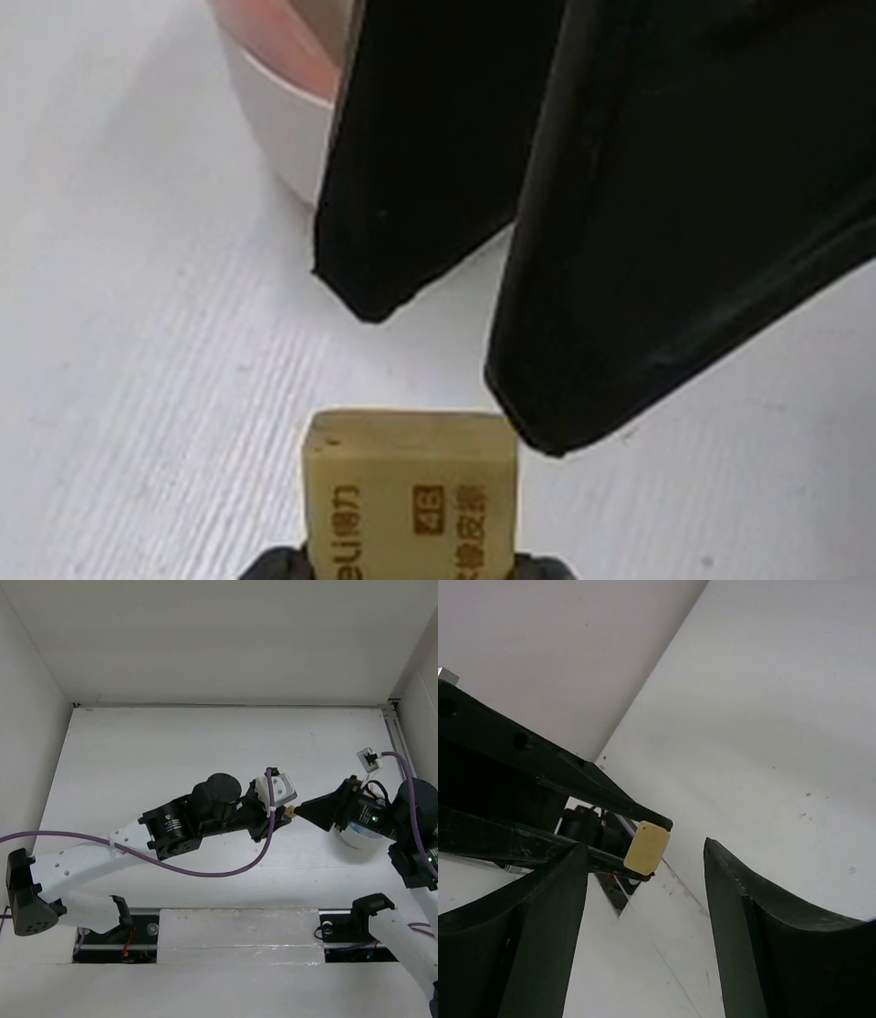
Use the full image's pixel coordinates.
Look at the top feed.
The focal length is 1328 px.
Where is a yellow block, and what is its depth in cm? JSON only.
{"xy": [410, 567], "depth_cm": 13.6}
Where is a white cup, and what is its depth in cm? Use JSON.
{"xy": [272, 115], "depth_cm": 44.7}
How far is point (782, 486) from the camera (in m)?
0.463
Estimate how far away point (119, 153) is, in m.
0.520
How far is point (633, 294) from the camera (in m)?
0.110
